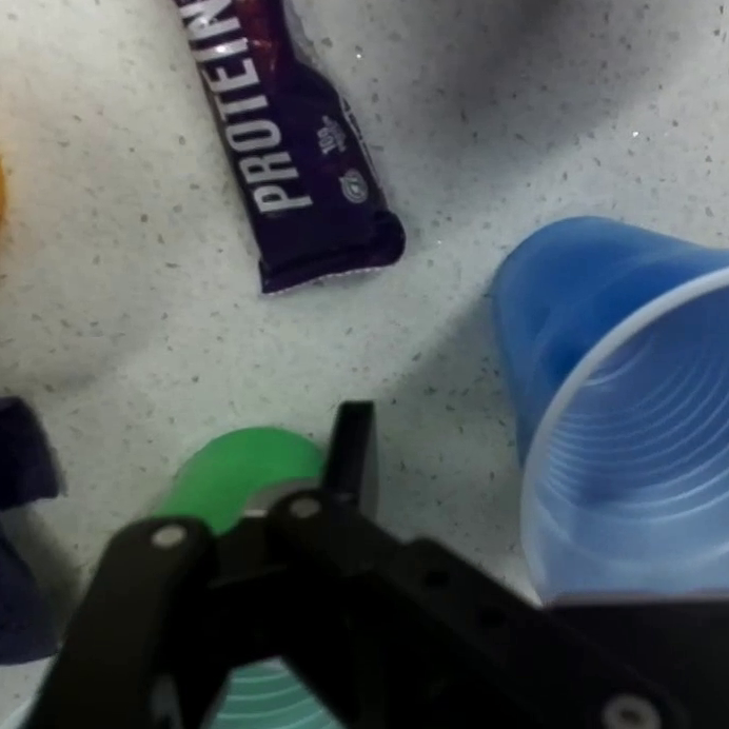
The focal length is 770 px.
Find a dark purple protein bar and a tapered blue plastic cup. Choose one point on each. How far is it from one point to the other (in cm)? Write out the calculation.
Dark purple protein bar: pixel (327, 227), depth ≈ 21.6 cm
Tapered blue plastic cup: pixel (668, 337), depth ≈ 23.9 cm
Difference across the image ≈ 10.7 cm
Depth difference = 23.9 - 21.6 = 2.3 cm
Straight-line distance = √(difference across the image² + depth difference²) = √(10.7² + 2.3²) = 10.9 cm
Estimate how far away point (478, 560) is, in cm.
29.2
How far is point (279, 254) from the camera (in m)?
0.226
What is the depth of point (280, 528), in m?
0.112
